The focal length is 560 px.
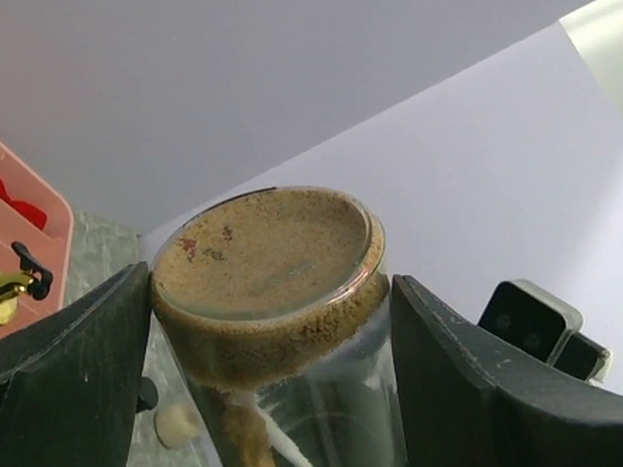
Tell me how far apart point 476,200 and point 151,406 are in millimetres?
613

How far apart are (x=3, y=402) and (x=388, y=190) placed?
0.945 meters

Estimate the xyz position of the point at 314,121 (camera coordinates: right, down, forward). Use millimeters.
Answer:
(5, -196, 968)

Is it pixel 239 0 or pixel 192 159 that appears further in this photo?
pixel 192 159

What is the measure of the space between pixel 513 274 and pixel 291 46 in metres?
0.507

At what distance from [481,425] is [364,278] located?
6.1 cm

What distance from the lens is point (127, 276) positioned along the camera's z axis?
13.1 cm

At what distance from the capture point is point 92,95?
69.8cm

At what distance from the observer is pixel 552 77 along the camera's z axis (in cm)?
97.3

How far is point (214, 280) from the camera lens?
14.1cm

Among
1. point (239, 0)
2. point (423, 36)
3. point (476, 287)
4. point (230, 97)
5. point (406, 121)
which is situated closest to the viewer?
point (239, 0)

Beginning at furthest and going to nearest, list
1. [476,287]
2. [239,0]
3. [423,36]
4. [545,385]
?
1. [476,287]
2. [423,36]
3. [239,0]
4. [545,385]

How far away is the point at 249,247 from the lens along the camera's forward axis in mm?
150

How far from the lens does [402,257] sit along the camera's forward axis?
0.961m

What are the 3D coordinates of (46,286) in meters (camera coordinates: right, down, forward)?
(-0.138, 0.027, 0.285)

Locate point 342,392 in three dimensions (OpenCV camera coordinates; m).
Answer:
(0.008, 0.040, 0.143)

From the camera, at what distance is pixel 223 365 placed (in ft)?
0.439

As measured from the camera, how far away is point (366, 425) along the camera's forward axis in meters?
0.154

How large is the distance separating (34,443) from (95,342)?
25 mm

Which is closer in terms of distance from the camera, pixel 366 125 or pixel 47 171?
pixel 47 171

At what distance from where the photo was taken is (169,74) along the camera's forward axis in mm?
719

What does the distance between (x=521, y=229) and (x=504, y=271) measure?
77 mm

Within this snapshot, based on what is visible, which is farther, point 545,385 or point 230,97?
point 230,97
